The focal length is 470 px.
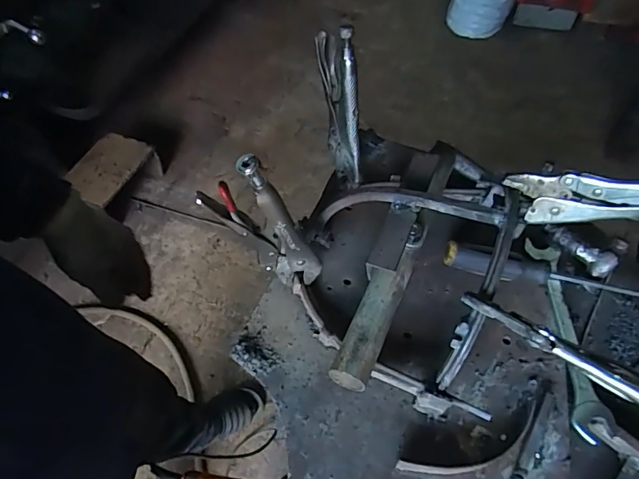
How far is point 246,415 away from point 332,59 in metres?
0.958

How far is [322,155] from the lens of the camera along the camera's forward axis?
5.875 feet

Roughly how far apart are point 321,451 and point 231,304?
1.049 meters

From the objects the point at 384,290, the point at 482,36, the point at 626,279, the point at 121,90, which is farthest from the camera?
the point at 482,36

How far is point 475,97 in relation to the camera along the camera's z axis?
1.917 metres

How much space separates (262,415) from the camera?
3.924ft

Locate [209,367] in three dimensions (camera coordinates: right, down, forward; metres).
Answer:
(-0.296, 0.346, 1.263)

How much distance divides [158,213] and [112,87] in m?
0.652

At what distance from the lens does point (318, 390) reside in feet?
1.333

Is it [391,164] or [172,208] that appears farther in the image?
[172,208]

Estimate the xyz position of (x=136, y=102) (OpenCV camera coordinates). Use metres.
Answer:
(-0.740, -0.555, 1.895)

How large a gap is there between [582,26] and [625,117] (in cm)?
73.9

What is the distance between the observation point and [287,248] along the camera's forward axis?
1.249 feet

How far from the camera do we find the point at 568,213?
1.309 ft

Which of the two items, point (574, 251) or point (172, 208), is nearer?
point (574, 251)

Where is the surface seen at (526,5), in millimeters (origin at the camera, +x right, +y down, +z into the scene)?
(1041, -1177, 2355)

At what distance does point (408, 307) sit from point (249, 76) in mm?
1857

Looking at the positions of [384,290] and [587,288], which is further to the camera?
[587,288]

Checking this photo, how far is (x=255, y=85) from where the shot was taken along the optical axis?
2.051m

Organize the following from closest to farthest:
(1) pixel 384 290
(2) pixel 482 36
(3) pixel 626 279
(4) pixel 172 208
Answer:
(1) pixel 384 290 → (3) pixel 626 279 → (4) pixel 172 208 → (2) pixel 482 36

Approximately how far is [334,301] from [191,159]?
137.5cm

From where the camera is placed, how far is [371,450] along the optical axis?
380mm

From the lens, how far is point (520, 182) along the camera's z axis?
1.316 ft
